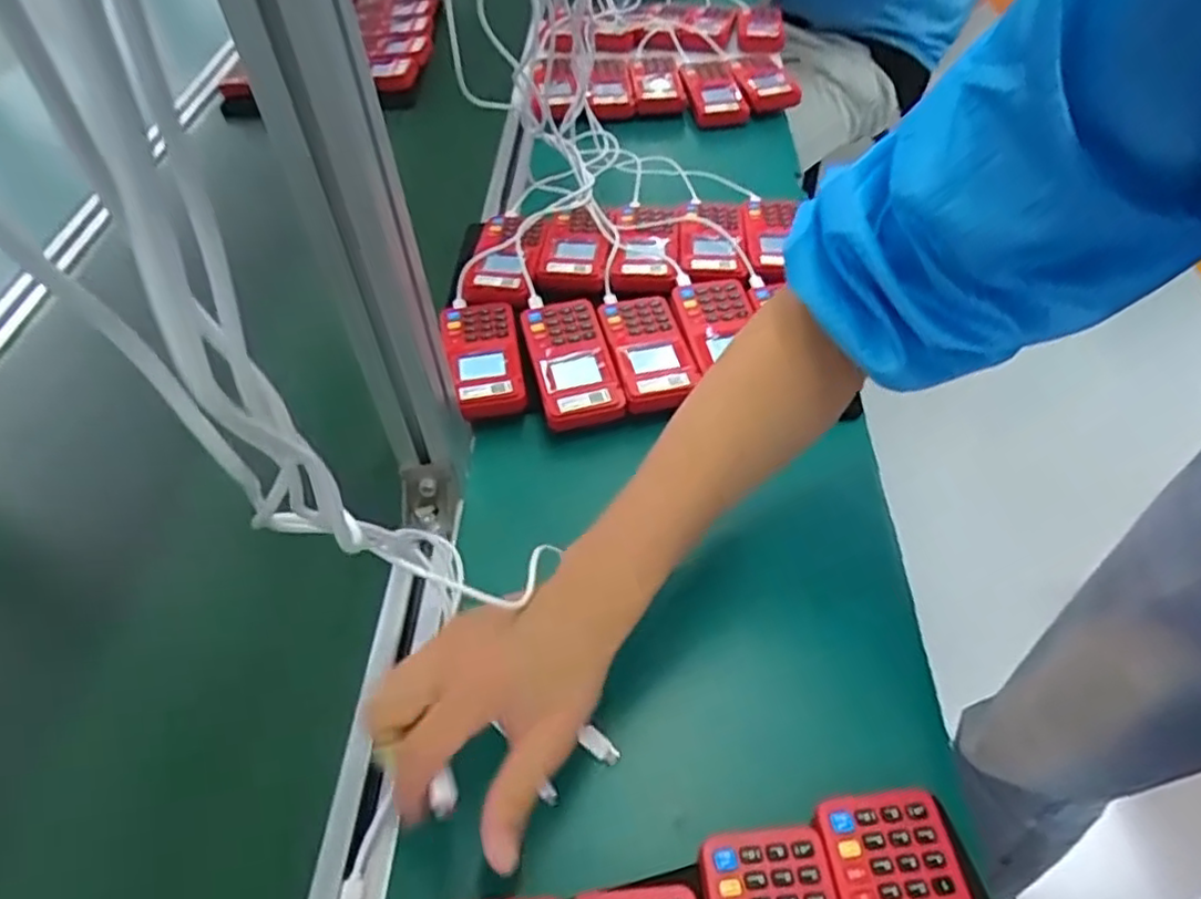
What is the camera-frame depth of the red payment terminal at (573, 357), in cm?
59.4
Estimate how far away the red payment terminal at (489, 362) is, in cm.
59.9
